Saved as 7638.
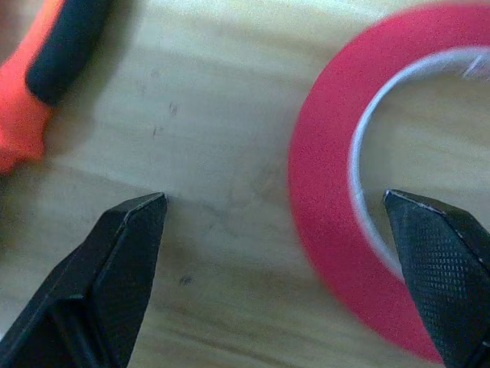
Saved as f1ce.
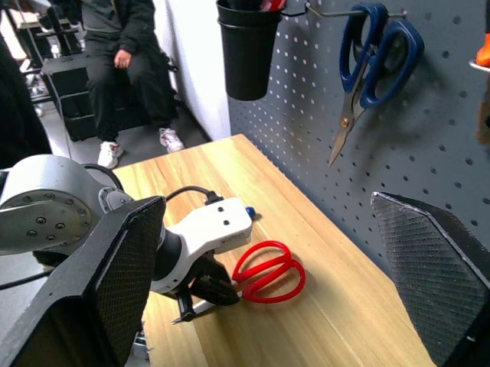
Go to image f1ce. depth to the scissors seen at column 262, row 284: 37.1 cm.
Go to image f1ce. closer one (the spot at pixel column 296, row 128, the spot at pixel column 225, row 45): The spot at pixel column 225, row 45.
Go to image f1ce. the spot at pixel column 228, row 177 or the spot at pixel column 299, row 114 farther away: The spot at pixel column 228, row 177.
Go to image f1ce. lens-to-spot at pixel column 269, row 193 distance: 52.1 cm.
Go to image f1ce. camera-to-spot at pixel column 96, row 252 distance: 6.6 cm.
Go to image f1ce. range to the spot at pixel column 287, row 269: 38.4 cm.
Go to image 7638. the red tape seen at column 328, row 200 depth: 10.0 cm.
